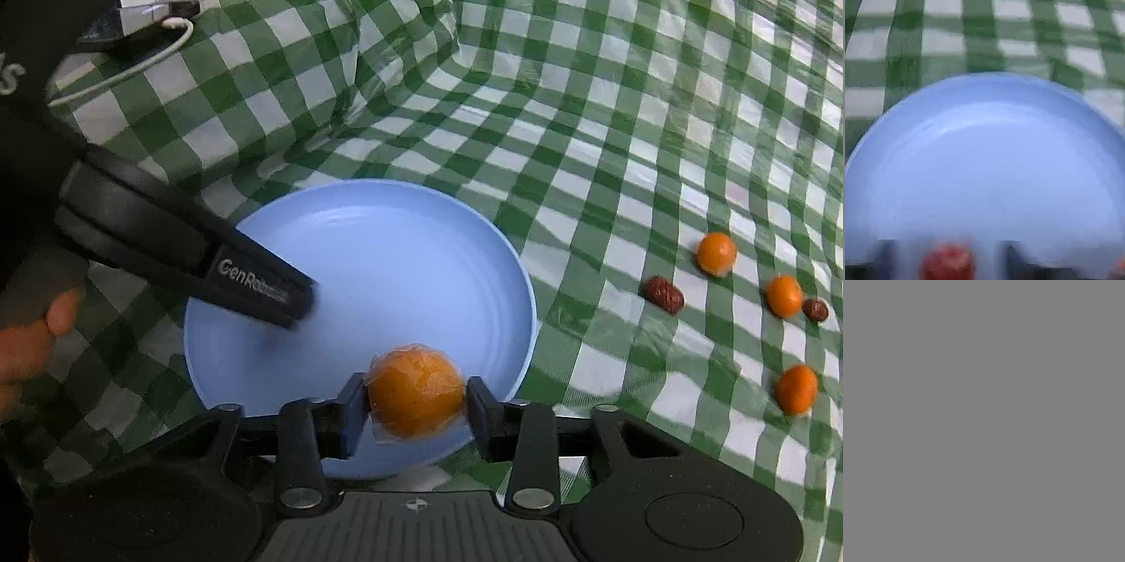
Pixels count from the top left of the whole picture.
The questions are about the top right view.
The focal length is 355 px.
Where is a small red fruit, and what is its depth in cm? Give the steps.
Pixel: (947, 271)
Endpoints: (917, 272), (976, 272)
Apparent size = 976 − 917 = 59 px
True size ≈ 2.9 cm
Distance from the camera = focal length × true size / apparent size = 355 × 2.9 / 59 = 17.4 cm
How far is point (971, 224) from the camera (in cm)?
20.2
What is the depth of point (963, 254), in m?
0.172
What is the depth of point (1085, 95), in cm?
25.2
